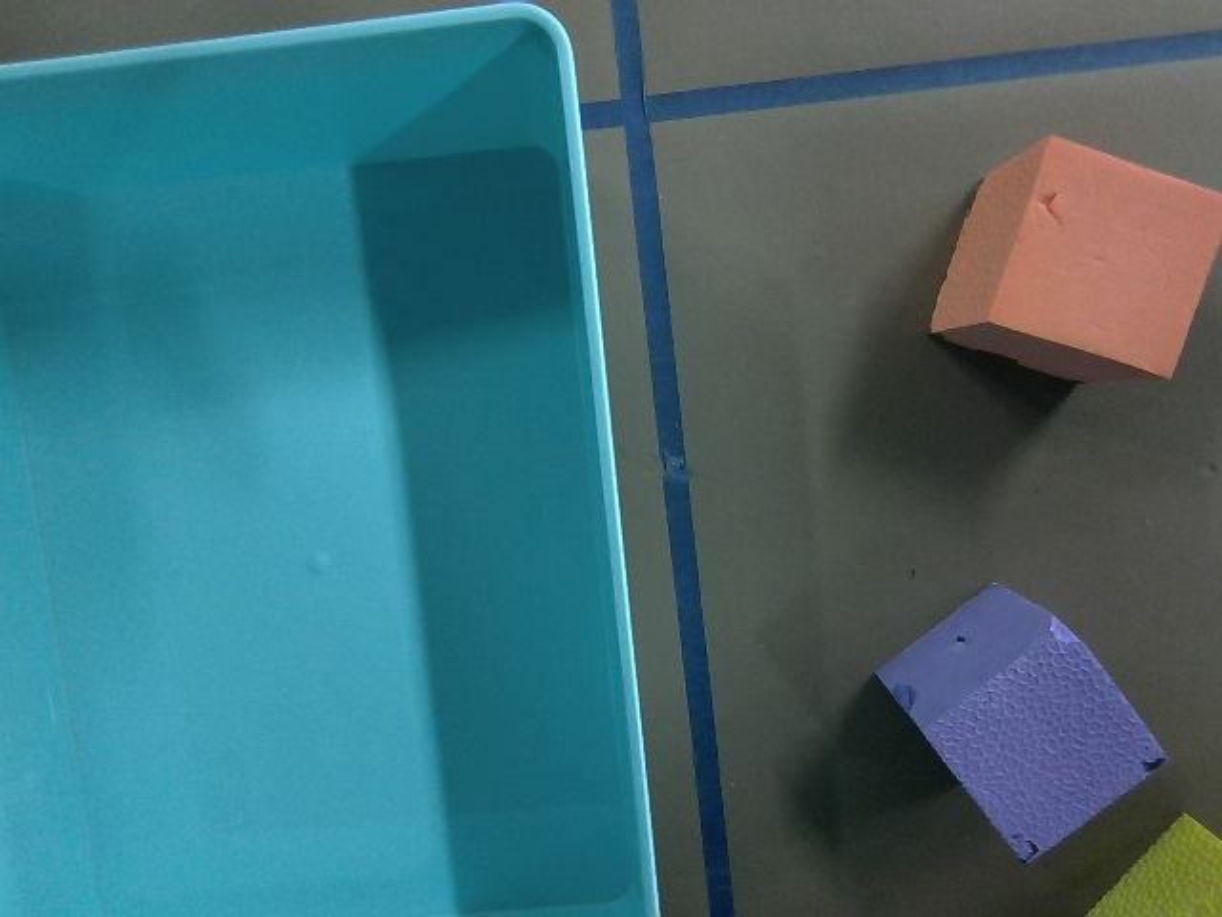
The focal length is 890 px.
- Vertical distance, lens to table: 34.7 centimeters
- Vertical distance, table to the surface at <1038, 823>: 5.9 centimeters
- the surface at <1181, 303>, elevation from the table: 5.9 centimeters
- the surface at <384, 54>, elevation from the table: 9.1 centimeters
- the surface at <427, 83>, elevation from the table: 6.8 centimeters
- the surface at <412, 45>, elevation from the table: 9.6 centimeters
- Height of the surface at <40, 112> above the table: 8.3 centimeters
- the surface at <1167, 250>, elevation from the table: 5.9 centimeters
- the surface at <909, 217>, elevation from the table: 0.0 centimeters
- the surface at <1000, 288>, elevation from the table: 5.6 centimeters
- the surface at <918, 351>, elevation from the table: 0.0 centimeters
